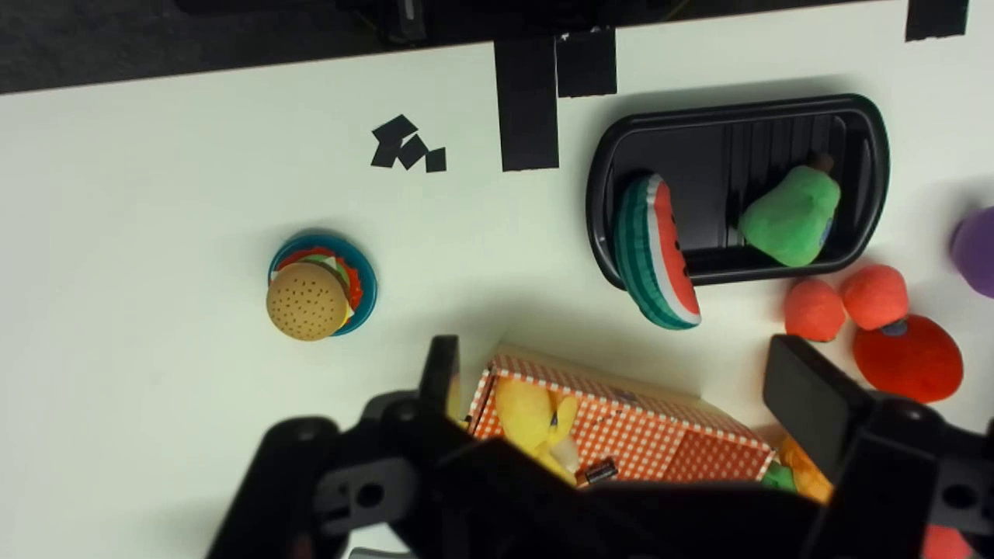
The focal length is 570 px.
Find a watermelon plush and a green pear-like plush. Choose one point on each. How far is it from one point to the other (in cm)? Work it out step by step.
Watermelon plush: pixel (658, 252), depth: about 45.2 cm
Green pear-like plush: pixel (792, 217), depth: about 46.3 cm
Offset across the image: about 11.5 cm
Depth offset = 46.3 - 45.2 = 1.1 cm
Total distance = sqrt(offset across the image^2 + depth offset^2) = sqrt(11.5^2 + 1.1^2) = 11.6 cm
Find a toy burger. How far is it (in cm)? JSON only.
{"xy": [309, 299], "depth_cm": 46.8}
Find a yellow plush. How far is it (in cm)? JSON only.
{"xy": [524, 412], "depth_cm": 51.5}
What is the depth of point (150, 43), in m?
1.202
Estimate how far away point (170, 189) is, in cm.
49.7
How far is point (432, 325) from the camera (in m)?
0.548
